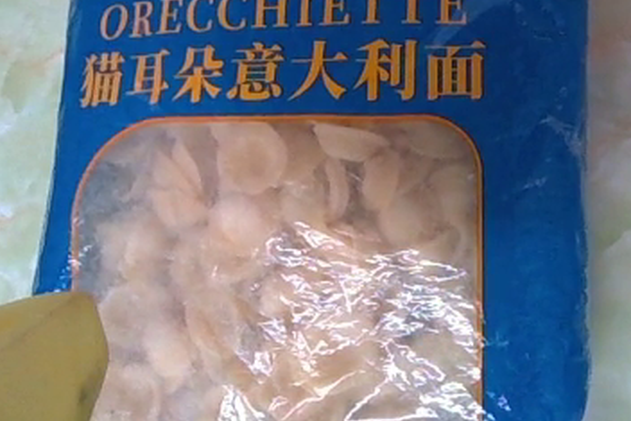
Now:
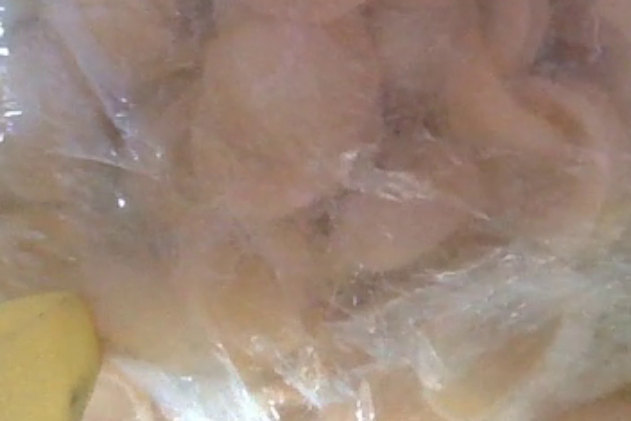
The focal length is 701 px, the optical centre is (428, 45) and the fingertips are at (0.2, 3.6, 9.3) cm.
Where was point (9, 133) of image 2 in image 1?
[132, 246]
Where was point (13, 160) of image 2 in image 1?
[131, 259]
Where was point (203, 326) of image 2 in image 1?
[195, 342]
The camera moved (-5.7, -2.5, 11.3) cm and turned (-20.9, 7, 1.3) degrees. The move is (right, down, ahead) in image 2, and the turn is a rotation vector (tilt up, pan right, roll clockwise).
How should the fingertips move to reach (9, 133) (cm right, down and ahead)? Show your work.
In image 1: (132, 246)
Lens distortion: small
Corrected for the turn = (132, 246) rotated by (20.9, -7, -1.3) degrees = (40, -4)
Shift in y = -4 - 133 = -137 px
Pixels from centre = -4 - 45 = -49 px
Depth = (focal length * move down - pixels from centre * move ahead) / shift = (701 * (-2.5) - (-49) * 11.3) / (-137) = (-1752.5 - (-553.7)) / (-137) = -1198.8 / (-137) = 8.8 cm
Right of the camera = (x - centre x) * depth / focal length = (9 - 428) * 8.8 / 701 = -5.3 cm
Down from the camera = (y - centre y) * depth / focal length = (133 - 45) * 8.8 / 701 = 1.1 cm
From the fingertips = (right, down, depth) - fingertips = (-5.3, 1.1, 8.8) - (0.2, 3.6, 9.3) = (-5.5, -2.5, -0.5) cm
Between the fingers? no
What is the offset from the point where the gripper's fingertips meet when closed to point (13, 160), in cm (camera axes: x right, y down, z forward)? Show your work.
In image 1: (131, 259)
Lens distortion: small
Corrected for the turn = (131, 259) rotated by (20.9, -7, -1.3) degrees = (42, 9)
Shift in y = 9 - 160 = -151 px
Pixels from centre = 9 - 45 = -36 px
Depth = (focal length * move down - pixels from centre * move ahead) / shift = (701 * (-2.5) - (-36) * 11.3) / (-151) = (-1752.5 - (-406.8)) / (-151) = -1345.7 / (-151) = 8.9 cm
Right of the camera = (x - centre x) * depth / focal length = (13 - 428) * 8.9 / 701 = -5.3 cm
Down from the camera = (y - centre y) * depth / focal length = (160 - 45) * 8.9 / 701 = 1.5 cm
From the fingertips = (right, down, depth) - fingertips = (-5.3, 1.5, 8.9) - (0.2, 3.6, 9.3) = (-5.5, -2.1, -0.4) cm
Between the fingers? no
